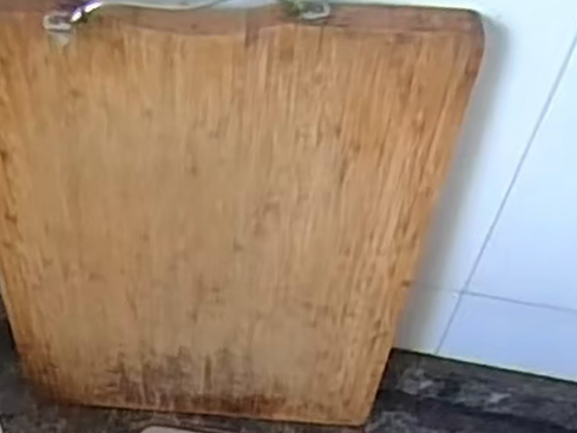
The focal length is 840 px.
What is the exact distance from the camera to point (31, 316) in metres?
0.586

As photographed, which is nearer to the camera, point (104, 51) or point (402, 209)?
point (104, 51)

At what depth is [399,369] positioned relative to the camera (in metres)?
0.673

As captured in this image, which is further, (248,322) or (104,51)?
(248,322)

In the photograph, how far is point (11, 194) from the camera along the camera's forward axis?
1.632ft

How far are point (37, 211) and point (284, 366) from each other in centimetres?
22.6

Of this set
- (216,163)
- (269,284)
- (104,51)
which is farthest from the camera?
(269,284)

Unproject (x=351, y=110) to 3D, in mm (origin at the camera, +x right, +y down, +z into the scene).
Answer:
(32, -55, 450)

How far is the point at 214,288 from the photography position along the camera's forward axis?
1.835 feet

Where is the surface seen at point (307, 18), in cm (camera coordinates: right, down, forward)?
(0.8, -9.6, 41.7)

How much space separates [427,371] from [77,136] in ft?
1.146

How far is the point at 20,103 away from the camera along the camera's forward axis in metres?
0.446

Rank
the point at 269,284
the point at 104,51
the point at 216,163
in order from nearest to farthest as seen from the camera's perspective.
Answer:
the point at 104,51 < the point at 216,163 < the point at 269,284

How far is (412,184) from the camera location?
486 mm

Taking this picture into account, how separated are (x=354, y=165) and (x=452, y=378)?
262 millimetres

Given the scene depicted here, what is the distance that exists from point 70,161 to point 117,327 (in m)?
0.159

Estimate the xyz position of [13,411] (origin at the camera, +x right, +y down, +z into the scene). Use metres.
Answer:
(-0.226, 0.161, 0.664)

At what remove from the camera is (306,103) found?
447 millimetres

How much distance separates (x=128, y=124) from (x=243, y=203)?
0.088m

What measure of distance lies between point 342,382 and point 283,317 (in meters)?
0.089

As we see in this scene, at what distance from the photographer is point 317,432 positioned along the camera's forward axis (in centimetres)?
68.2

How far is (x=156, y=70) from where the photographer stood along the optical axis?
1.418 feet

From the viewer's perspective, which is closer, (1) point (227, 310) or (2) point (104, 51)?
(2) point (104, 51)
